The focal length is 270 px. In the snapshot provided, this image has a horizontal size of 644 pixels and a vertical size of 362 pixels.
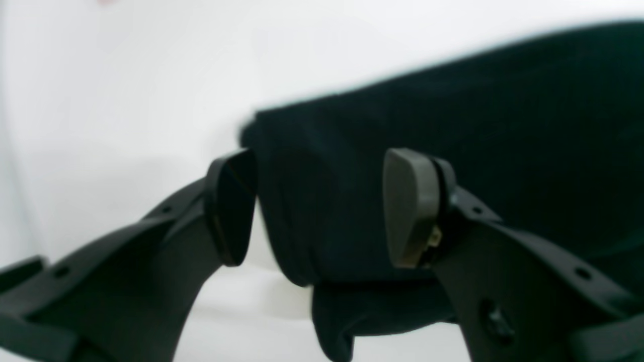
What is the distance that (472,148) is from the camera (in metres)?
0.159

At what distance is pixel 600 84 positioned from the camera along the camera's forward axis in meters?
0.137

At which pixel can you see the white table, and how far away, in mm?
[126,91], 221 mm

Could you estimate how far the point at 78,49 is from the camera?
230 mm

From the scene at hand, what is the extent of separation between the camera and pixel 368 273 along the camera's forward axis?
179mm

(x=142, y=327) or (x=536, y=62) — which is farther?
(x=536, y=62)

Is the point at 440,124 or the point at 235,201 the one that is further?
the point at 440,124

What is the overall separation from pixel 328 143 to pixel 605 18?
6.19 inches

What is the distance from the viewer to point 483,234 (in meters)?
0.071

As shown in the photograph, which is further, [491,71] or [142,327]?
[491,71]

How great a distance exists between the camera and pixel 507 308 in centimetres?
6.4

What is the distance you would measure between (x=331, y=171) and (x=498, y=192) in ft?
0.332

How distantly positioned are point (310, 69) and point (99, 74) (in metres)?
0.189

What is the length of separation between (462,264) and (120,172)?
0.271 m

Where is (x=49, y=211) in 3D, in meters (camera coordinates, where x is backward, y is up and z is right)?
(-0.271, -0.028, -0.281)

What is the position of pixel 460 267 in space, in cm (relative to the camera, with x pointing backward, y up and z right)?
(-8.0, -2.5, 3.9)

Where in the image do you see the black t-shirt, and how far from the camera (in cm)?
[453, 151], 16.1 cm

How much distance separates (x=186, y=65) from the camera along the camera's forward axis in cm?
20.1

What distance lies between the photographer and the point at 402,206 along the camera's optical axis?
90mm
